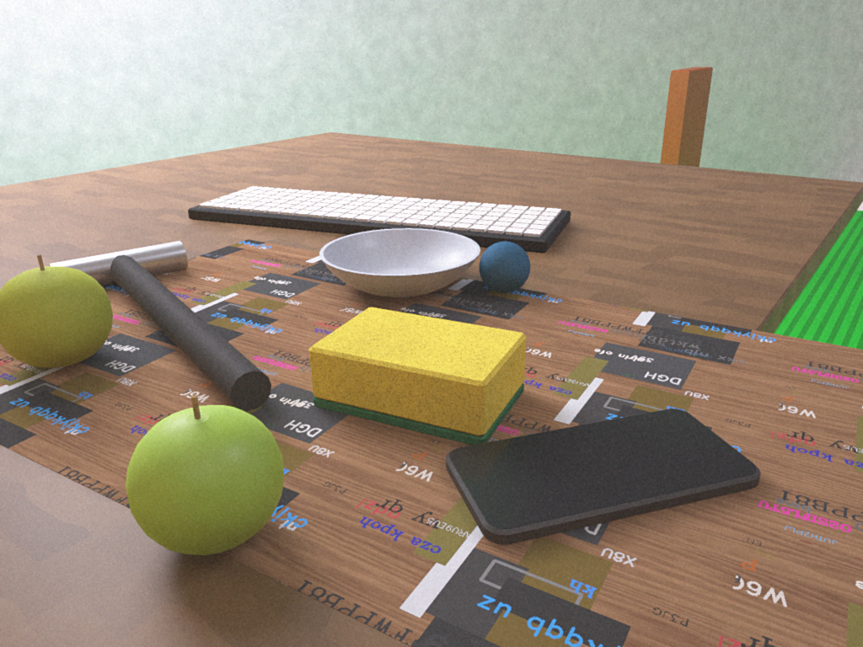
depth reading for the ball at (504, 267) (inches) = 21.7
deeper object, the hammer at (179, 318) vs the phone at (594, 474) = hammer
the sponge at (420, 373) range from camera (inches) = 14.2
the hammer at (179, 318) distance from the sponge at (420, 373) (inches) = 8.0
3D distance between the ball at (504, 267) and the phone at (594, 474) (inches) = 10.0
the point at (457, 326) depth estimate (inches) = 16.3
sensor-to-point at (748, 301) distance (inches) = 21.8
